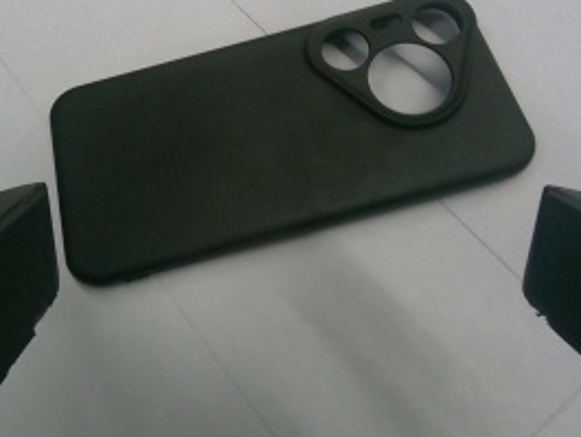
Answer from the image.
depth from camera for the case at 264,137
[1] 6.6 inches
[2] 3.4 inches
1
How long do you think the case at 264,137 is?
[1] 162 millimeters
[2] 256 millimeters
1
